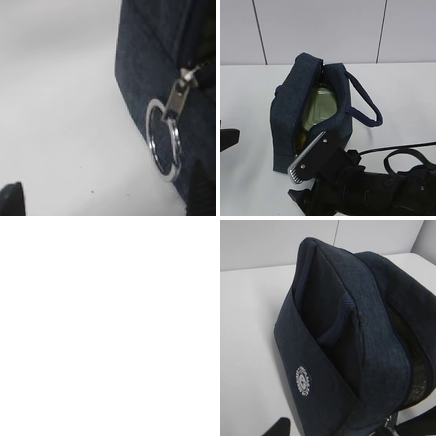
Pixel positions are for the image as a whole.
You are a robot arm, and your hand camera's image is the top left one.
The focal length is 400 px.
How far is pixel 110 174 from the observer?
19.8 cm

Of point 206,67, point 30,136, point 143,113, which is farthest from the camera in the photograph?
point 30,136

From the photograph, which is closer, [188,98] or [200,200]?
[200,200]

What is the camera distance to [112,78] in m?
0.231

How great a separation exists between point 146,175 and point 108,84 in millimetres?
60

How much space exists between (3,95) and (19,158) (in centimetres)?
4.1

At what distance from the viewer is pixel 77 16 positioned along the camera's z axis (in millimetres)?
258

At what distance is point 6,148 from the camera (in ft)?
0.680

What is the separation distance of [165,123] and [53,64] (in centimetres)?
10.7

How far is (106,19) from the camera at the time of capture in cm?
25.7

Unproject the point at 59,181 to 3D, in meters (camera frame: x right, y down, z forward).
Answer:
(-0.024, 0.037, 0.197)

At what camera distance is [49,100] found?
0.223m

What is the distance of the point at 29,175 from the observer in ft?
0.651

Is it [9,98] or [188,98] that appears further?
[9,98]

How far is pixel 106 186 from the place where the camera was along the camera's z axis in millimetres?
195

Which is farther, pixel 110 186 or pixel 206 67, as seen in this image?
pixel 110 186

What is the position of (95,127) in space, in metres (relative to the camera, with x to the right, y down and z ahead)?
(-0.007, 0.010, 0.213)

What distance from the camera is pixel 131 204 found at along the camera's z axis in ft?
0.621

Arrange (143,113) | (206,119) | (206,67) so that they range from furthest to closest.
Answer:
(143,113), (206,119), (206,67)

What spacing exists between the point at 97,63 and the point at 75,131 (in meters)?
0.047

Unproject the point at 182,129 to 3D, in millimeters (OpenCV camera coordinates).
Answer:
(27, 8, 142)

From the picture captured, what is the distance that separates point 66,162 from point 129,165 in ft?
0.106

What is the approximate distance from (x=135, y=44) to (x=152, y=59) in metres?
0.014
